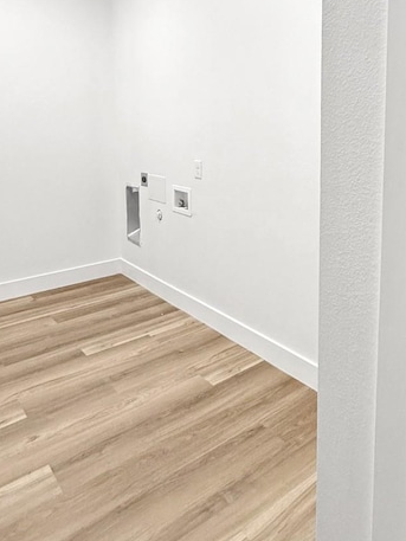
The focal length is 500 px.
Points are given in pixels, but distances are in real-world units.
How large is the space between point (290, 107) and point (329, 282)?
164cm

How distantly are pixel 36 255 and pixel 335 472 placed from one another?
351cm

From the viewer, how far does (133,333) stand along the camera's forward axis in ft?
11.2

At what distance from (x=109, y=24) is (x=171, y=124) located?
51.2 inches

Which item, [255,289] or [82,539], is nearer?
[82,539]

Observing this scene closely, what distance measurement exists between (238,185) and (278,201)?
0.37 m

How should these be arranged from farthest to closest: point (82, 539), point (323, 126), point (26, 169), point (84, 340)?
point (26, 169) > point (84, 340) > point (82, 539) > point (323, 126)

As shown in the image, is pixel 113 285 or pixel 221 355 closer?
pixel 221 355

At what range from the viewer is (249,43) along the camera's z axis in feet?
8.72

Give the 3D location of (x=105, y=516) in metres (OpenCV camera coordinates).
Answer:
(-0.34, 0.88, 1.88)

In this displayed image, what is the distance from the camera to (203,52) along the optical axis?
306 cm

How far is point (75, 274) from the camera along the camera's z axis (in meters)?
4.38

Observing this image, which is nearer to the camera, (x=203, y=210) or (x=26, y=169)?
(x=203, y=210)

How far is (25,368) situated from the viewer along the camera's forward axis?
3.00m

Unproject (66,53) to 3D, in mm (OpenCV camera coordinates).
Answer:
(-1069, -1726, 3974)

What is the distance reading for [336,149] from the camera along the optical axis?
99 centimetres

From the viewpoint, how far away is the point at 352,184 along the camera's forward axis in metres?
0.97

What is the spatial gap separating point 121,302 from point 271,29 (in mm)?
2301

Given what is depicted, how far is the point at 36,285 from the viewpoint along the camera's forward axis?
4.20 m

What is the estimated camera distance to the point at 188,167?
11.1 feet

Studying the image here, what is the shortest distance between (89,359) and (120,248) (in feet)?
5.58

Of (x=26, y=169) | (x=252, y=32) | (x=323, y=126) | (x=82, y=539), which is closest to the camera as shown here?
(x=323, y=126)

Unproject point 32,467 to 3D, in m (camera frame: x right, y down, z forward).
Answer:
(-0.69, 0.80, 2.18)
